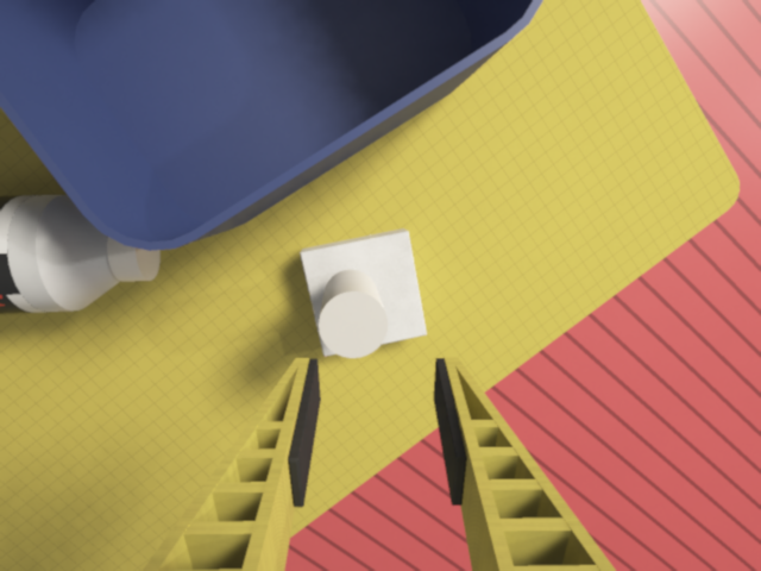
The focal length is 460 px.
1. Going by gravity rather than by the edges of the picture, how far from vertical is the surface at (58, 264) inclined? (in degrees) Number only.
56
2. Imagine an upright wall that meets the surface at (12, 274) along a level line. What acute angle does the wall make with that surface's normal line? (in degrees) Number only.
11
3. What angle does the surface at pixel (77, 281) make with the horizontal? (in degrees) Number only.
45
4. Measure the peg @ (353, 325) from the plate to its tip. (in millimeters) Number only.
58
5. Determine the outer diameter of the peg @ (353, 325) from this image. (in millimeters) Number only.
30
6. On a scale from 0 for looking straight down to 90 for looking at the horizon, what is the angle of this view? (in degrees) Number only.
12
